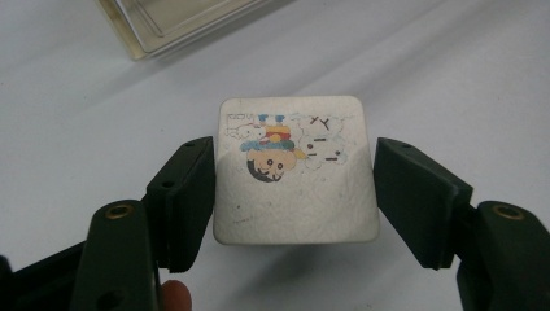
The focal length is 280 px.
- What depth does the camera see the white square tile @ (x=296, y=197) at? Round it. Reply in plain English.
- Measured from the camera, the white square tile @ (x=296, y=197) is 9 centimeters away.
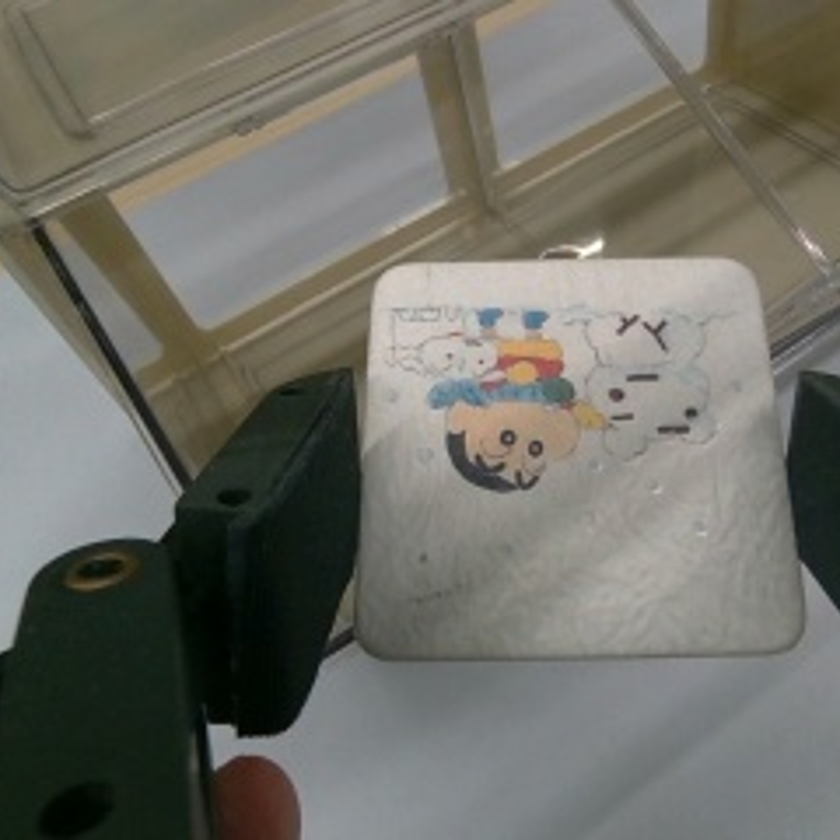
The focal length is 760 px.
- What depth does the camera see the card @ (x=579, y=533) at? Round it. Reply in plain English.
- Measured from the camera, the card @ (x=579, y=533) is 9 centimeters away.
